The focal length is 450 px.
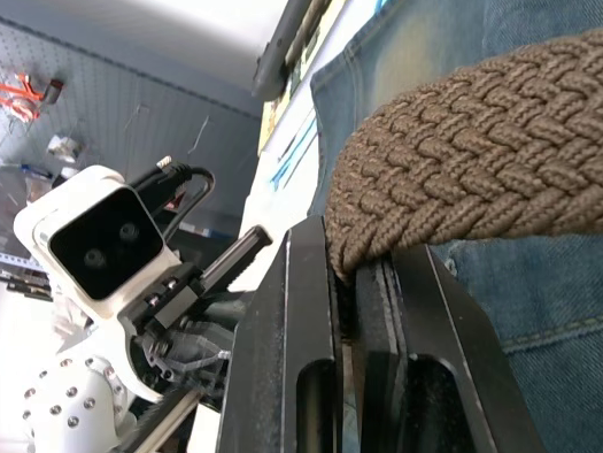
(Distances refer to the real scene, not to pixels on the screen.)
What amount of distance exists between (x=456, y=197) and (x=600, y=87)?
0.081 ft

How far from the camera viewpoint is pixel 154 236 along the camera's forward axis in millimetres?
219

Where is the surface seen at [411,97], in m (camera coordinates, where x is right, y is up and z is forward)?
(0.018, 0.021, 0.071)

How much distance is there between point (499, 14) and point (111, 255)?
217 mm

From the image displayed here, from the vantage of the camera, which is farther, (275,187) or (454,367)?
(275,187)

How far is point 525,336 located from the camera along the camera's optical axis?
0.538 ft

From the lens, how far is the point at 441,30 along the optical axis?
0.313m

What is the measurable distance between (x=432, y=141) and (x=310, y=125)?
52.4 centimetres

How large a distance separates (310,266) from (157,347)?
0.477 feet

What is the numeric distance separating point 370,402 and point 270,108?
2.251 feet

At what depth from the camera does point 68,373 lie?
0.248 m

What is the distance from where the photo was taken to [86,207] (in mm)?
190

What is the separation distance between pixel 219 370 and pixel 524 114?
14.5 centimetres

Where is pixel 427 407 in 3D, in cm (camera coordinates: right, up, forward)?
(1.8, -2.5, 6.2)

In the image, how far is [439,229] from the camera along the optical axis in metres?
0.063

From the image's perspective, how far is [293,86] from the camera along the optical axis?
0.609m

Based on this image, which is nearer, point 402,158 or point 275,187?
point 402,158

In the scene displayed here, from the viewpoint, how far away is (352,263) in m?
0.071

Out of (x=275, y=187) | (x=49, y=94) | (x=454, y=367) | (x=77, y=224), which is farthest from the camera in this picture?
(x=49, y=94)

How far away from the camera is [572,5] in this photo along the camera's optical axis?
18.2cm

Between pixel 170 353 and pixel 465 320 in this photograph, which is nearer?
pixel 465 320

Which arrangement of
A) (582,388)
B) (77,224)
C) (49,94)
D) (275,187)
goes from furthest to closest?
(49,94) > (275,187) > (77,224) > (582,388)

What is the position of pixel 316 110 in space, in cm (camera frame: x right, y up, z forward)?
(1.8, 13.6, 52.0)
